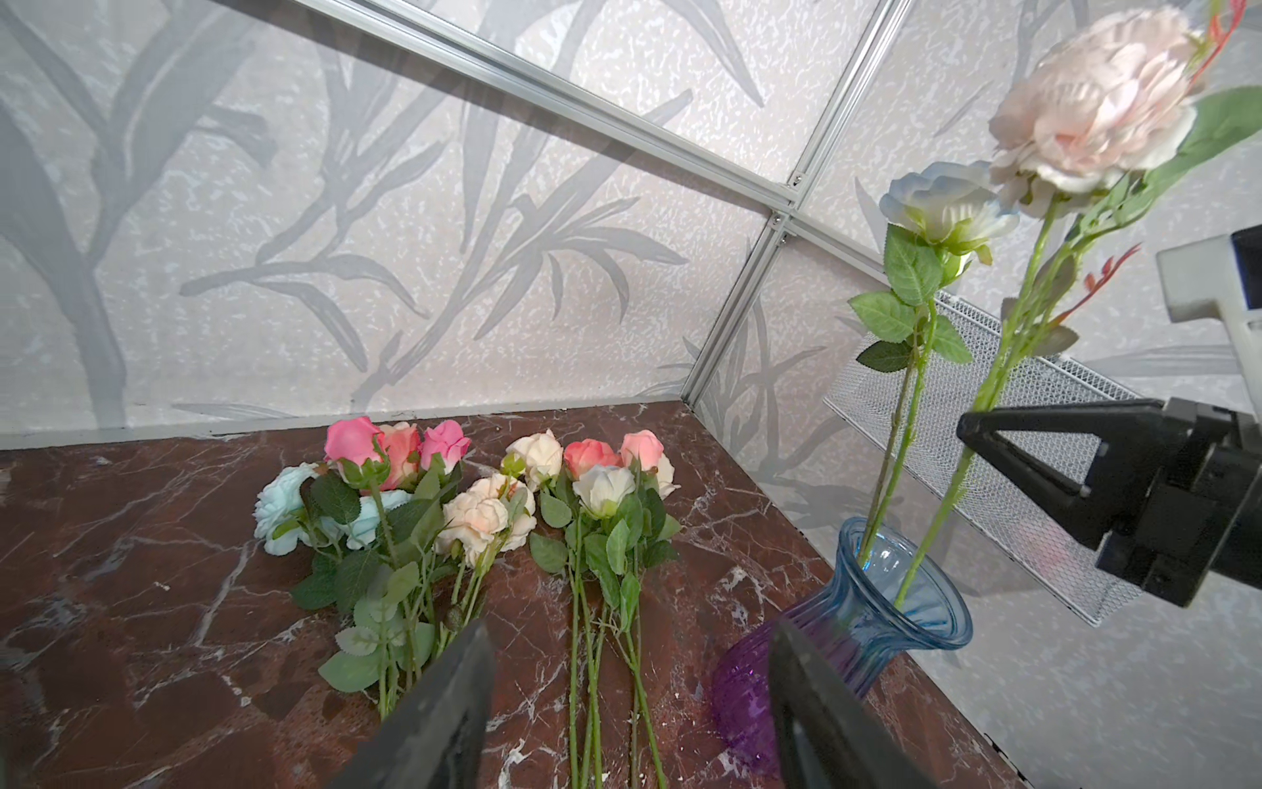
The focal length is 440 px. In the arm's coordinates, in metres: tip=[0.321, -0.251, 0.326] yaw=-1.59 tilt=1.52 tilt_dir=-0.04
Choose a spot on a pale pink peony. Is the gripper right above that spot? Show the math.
Pale pink peony: pixel (1092, 116)
Going straight down, the gripper lands: below the image
Offset right in the image ≈ 0.160 m
Offset up in the image ≈ 0.170 m
Image right, in the arm's axes = (cos(yaw), sin(yaw)) = (cos(-1.59), sin(-1.59)) = (-0.019, -1.000)
Image up, in the arm's axes = (-sin(yaw), cos(yaw)) = (1.000, -0.019)
Move = offset right · image right + offset up · image up = 0.160 · (-0.019, -1.000) + 0.170 · (1.000, -0.019) = (0.167, -0.163) m
Target = tip + move = (0.321, -0.251) + (0.167, -0.163) = (0.488, -0.414) m
Length of the move = √(0.167² + (-0.163)²) = 0.233 m
Lined up (within 0.02 m)? 0.233 ≥ 0.02, so no
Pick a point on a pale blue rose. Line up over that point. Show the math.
Pale blue rose: pixel (944, 205)
Going straight down, the gripper lands: below the image
Offset right in the image ≈ 0.196 m
Offset up in the image ≈ 0.277 m
Image right, in the arm's axes = (cos(yaw), sin(yaw)) = (cos(-1.59), sin(-1.59)) = (-0.019, -1.000)
Image up, in the arm's axes = (-sin(yaw), cos(yaw)) = (1.000, -0.019)
Move = offset right · image right + offset up · image up = 0.196 · (-0.019, -1.000) + 0.277 · (1.000, -0.019) = (0.273, -0.201) m
Target = tip + move = (0.321, -0.251) + (0.273, -0.201) = (0.594, -0.452) m
Length of the move = √(0.273² + (-0.201)²) = 0.339 m
Lined up before the move (within 0.02 m)? 0.339 ≥ 0.02, so no
